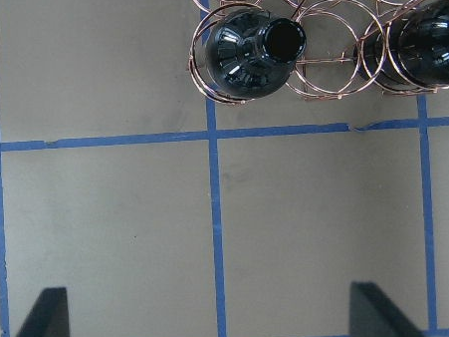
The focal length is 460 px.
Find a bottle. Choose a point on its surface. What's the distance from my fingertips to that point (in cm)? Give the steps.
Where the fingertips would meet: pixel (205, 291), depth ≈ 16.0 cm
Bottle: pixel (243, 54), depth ≈ 33.4 cm
Forward = object depth − fingertip depth = 33.4 − 16.0 = 17.4 cm
Right of the fingertips ≈ 4.0 cm
Down from the fingertips ≈ -10.8 cm
Straight-line distance = √(forward² + right² + down²) = √(17.4² + 4.0² + (-10.8)²) = 20.9 cm
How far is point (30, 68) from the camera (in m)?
0.526
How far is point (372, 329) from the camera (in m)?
0.129
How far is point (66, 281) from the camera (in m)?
0.525
